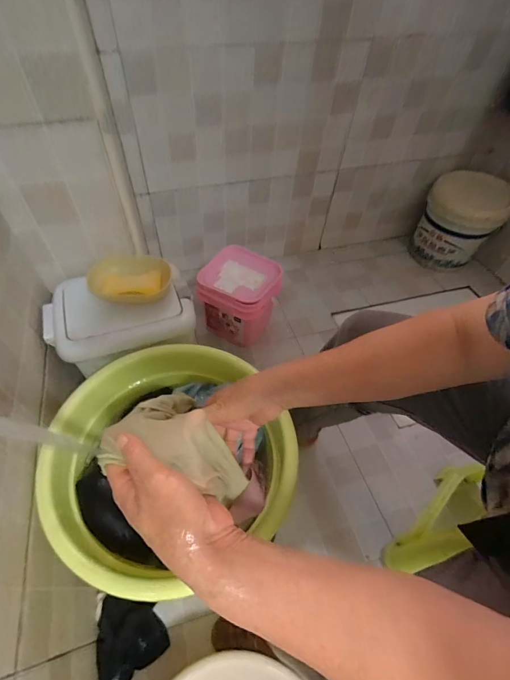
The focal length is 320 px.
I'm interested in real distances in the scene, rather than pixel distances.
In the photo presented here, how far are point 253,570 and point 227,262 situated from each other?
30.96 inches

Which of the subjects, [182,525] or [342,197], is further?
[342,197]

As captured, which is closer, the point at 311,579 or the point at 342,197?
the point at 311,579

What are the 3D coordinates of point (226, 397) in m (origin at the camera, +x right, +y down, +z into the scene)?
(-0.034, 0.068, 0.364)

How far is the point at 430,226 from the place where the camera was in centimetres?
114.2

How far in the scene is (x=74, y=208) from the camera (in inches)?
22.32

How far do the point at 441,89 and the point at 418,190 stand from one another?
305mm

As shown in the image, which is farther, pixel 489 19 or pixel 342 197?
pixel 342 197

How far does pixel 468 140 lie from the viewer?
3.578ft

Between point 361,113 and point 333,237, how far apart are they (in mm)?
383

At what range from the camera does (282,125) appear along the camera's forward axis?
911 mm

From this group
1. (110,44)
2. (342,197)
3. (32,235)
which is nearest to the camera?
(32,235)

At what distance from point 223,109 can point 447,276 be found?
0.91 meters

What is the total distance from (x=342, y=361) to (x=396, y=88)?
2.909 feet

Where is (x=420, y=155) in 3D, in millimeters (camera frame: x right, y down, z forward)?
(513, -574, 1095)

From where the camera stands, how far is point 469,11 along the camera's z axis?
780 mm

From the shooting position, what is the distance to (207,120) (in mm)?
842

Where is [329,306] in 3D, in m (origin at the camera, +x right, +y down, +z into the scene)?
(0.239, -0.104, 1.093)

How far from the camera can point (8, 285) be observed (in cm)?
48.4

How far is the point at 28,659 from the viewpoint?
33.2 centimetres

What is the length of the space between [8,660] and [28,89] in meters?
0.68

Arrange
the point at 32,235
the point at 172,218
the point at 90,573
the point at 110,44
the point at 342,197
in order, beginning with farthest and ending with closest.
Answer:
the point at 342,197 → the point at 172,218 → the point at 110,44 → the point at 32,235 → the point at 90,573

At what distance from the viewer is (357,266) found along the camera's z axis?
4.080 ft
